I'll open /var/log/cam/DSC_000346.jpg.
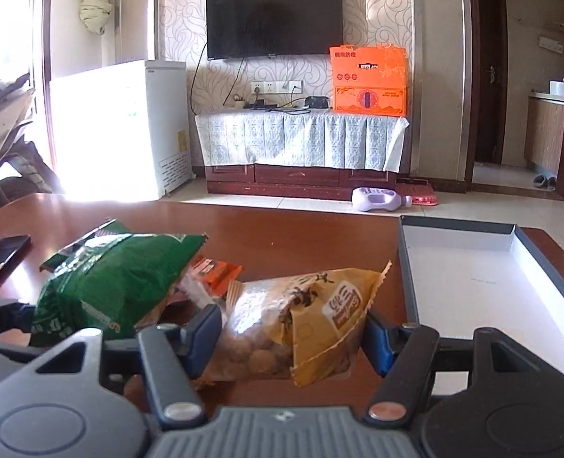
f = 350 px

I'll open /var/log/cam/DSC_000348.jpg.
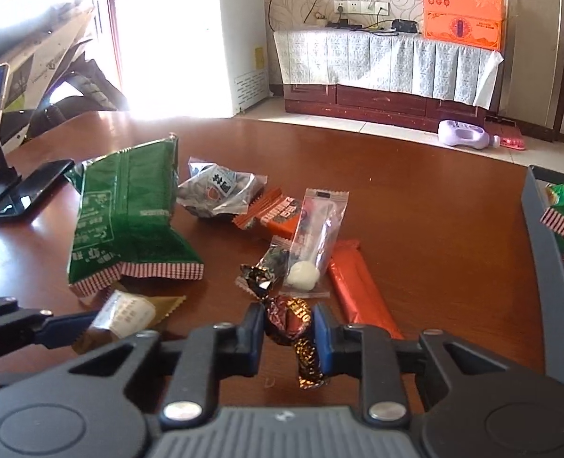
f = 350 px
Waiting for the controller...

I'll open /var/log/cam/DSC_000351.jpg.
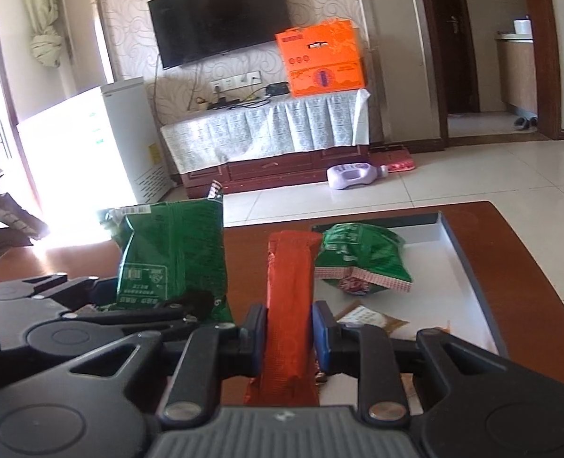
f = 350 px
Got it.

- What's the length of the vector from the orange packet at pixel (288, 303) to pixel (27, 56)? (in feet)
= 9.9
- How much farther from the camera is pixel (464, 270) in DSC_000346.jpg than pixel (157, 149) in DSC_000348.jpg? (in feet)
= 0.3
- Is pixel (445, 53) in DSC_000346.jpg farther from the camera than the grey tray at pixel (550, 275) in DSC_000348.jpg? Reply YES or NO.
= YES
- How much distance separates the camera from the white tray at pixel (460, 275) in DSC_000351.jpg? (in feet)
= 1.1
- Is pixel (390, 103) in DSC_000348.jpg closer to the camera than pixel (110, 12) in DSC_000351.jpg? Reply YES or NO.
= YES
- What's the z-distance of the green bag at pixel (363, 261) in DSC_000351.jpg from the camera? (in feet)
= 1.1
